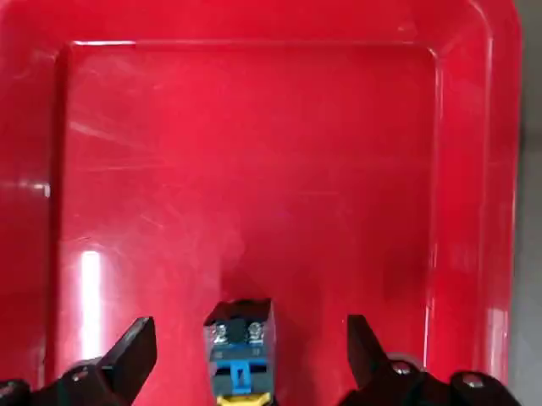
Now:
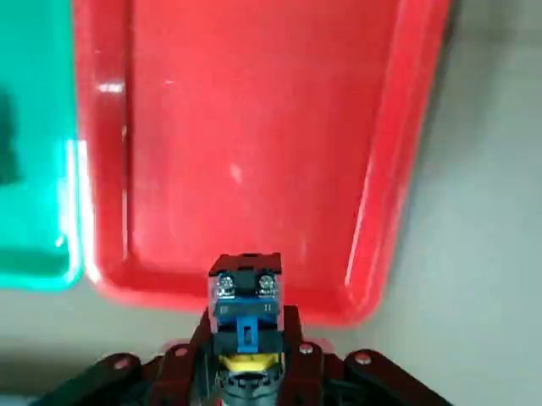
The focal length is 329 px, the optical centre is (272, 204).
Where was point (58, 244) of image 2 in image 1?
out of view
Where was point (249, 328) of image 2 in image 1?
moved
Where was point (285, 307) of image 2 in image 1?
on the gripper
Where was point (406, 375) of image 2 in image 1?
on the gripper
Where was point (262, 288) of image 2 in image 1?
moved
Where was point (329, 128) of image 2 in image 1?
[350, 294]
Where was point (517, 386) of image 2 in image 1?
out of view
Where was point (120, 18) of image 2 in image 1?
[42, 161]
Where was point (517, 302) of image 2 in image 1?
out of view
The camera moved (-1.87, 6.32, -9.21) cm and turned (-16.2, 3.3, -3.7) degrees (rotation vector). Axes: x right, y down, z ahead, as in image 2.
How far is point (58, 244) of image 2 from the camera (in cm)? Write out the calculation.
Same point in image 1: out of view, so can't triangulate
Estimated depth ≈ 31.0 cm
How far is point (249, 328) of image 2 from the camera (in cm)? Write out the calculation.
Same point in image 1: it moved, so can't triangulate
Estimated depth ≈ 13.1 cm
